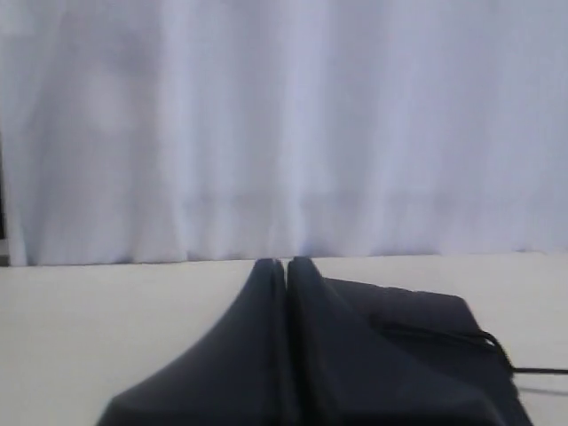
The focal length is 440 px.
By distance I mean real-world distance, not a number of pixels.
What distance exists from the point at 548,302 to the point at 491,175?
229mm

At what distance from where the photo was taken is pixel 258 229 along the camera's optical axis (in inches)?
27.53

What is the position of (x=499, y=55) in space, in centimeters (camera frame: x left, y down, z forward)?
(-33.9, -21.5, 69.0)

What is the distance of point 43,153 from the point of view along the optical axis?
1.876ft

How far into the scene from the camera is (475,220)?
0.83 m

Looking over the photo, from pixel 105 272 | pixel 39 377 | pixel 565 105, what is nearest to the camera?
pixel 39 377

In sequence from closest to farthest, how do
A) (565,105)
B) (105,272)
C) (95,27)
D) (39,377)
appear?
(39,377)
(95,27)
(105,272)
(565,105)

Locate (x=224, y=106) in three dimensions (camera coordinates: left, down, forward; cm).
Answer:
(8.1, -12.2, 61.3)

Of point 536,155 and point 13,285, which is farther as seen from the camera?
point 536,155

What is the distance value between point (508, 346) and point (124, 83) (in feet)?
2.03

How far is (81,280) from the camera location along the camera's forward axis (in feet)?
2.05

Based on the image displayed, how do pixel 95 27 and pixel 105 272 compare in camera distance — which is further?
pixel 105 272

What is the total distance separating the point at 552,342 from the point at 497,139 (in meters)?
0.33

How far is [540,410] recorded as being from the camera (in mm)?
490

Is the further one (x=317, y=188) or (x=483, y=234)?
(x=483, y=234)

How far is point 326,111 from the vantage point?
65.9 centimetres

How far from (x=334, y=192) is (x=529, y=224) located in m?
0.42

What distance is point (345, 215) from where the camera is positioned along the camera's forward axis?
2.433 feet

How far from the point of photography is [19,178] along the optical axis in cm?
57.5

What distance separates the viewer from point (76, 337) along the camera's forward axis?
51.9 cm

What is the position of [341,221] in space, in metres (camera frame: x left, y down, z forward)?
(-0.100, 0.048, 0.744)

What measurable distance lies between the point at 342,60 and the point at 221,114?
19.2 centimetres

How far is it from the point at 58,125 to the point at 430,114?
0.55m
